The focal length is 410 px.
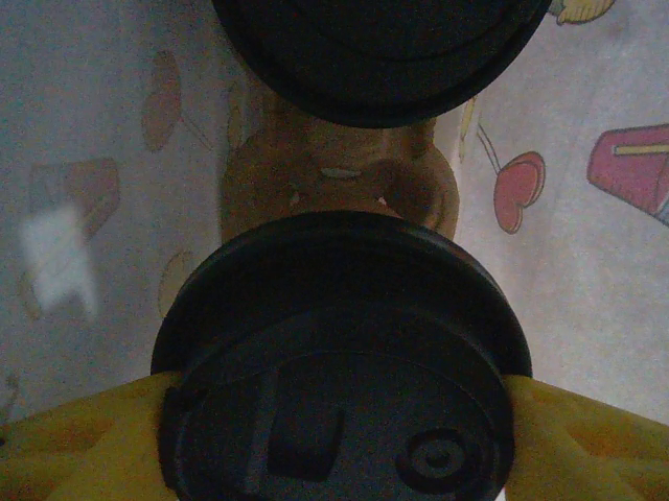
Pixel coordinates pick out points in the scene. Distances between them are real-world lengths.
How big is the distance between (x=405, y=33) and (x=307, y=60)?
2.3 cm

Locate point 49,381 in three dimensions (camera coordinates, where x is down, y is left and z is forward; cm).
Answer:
(3.3, 7.1, 10.0)

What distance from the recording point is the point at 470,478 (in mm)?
72

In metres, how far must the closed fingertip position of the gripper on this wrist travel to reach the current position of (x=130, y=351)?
0.081

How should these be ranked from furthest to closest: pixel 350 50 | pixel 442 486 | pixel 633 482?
1. pixel 350 50
2. pixel 442 486
3. pixel 633 482

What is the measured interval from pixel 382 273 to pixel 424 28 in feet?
0.192

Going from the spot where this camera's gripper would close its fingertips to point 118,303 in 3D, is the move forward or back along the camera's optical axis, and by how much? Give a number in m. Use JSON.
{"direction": "forward", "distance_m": 0.031}

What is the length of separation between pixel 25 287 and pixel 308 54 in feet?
0.280

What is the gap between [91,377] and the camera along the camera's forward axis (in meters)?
0.116

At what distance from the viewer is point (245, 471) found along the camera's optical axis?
0.071 metres

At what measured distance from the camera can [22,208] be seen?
0.307ft

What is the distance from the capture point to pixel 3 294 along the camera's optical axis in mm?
88

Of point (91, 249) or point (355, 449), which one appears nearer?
point (355, 449)

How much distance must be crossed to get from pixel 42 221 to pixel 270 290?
0.219 feet

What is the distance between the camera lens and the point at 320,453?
2.81 inches

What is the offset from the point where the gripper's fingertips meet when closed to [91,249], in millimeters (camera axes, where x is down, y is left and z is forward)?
(-34, 68, 19)

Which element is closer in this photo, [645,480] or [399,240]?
[645,480]

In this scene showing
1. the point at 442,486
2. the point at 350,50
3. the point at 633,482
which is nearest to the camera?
the point at 633,482

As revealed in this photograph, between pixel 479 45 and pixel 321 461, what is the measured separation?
0.095m

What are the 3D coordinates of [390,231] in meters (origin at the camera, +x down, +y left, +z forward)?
(-0.003, -0.010, 0.074)

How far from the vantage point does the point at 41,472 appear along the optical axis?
56 mm

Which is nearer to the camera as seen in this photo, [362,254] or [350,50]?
[362,254]

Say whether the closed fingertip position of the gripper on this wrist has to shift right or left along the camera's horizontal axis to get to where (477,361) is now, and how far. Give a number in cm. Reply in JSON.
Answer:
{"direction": "right", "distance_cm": 2.2}

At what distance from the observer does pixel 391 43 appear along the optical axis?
93 mm

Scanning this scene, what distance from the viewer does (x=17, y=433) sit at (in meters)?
0.061

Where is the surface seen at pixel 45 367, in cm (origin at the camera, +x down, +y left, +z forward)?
(2.9, 7.0, 9.8)

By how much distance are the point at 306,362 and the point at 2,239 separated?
0.075 m
